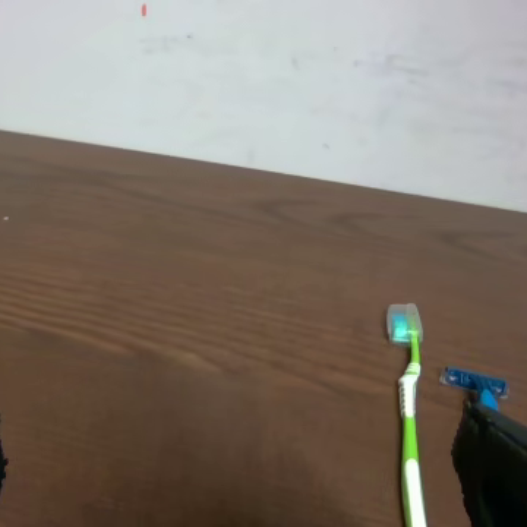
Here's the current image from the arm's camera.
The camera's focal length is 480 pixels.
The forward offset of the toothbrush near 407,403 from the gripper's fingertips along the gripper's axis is 15.9 centimeters.
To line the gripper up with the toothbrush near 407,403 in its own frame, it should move 11.9 centimeters right and 13.8 centimeters down.
